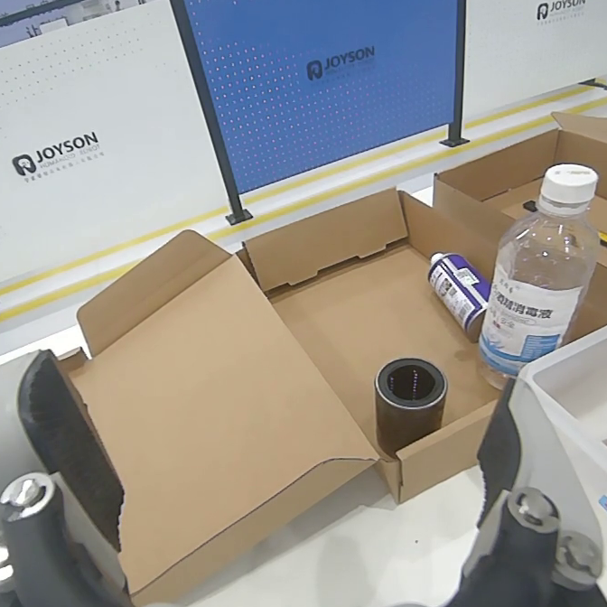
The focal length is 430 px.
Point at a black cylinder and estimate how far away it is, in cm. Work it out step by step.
Position in the image: (410, 386)
Edges: (376, 406), (443, 406)
Size in the image = 443 - 376 = 67 px
Physical size: about 4.6 cm
Depth = focal length * physical size / size in the image = 430 * 4.6 / 67 = 29.5 cm
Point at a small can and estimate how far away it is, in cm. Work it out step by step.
Position in the image: (454, 279)
Edges: (445, 304), (481, 276)
Size in the image = sqrt((481 - 445)^2 + (304 - 276)^2) = 46 px
Physical size: about 4.3 cm
Depth = focal length * physical size / size in the image = 430 * 4.3 / 46 = 40.2 cm
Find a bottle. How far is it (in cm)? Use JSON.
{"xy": [546, 259], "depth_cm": 28.1}
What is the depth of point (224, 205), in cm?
248.9
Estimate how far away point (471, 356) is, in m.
0.408
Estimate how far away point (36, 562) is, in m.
0.072
